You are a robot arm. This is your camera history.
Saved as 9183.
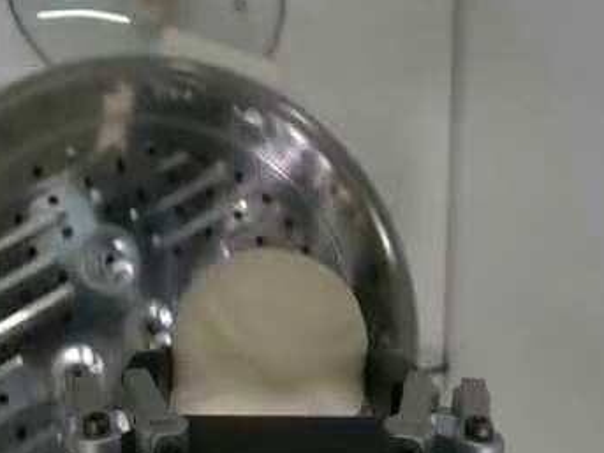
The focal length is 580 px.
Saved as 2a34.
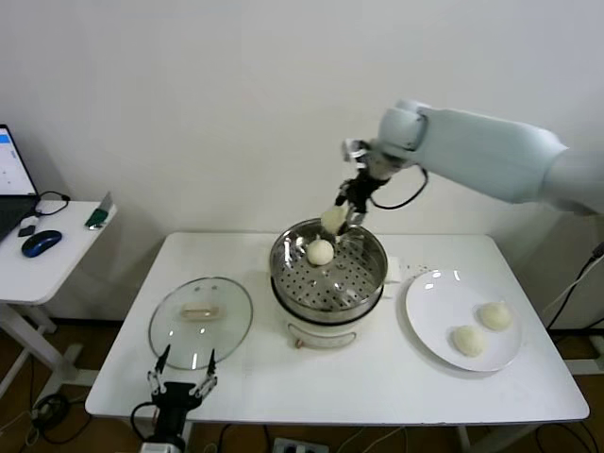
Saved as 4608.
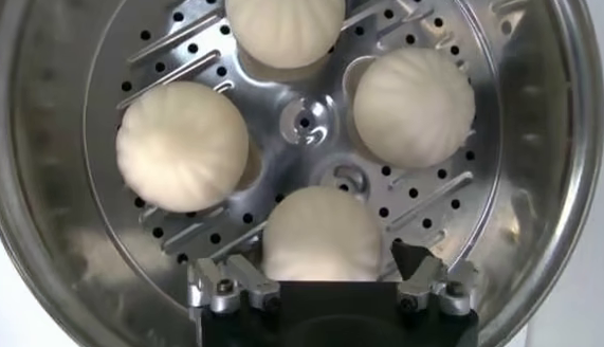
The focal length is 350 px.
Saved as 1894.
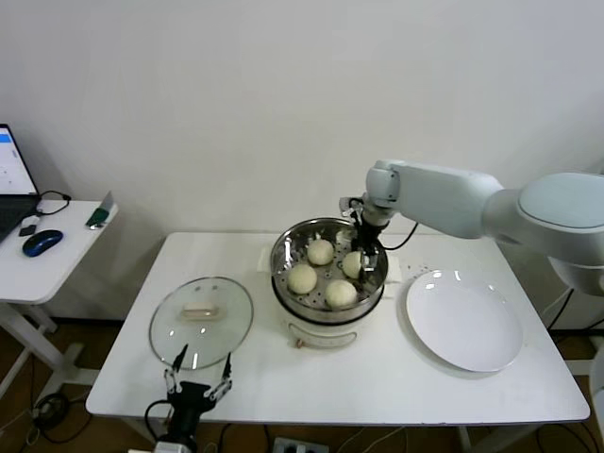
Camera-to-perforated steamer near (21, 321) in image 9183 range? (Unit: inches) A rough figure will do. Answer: Roughly 13 in
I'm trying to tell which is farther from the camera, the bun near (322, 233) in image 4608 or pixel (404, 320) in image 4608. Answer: The bun near (322, 233) in image 4608
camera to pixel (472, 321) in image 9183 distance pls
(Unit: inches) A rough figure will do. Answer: Roughly 22 in
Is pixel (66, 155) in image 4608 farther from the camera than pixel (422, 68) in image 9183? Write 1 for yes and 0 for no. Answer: 0
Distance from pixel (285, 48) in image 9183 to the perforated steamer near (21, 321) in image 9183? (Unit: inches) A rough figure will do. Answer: Roughly 16 in
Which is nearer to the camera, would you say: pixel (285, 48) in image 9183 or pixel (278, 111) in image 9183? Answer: Pixel (278, 111) in image 9183
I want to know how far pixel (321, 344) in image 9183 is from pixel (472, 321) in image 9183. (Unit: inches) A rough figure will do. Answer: Roughly 15 in
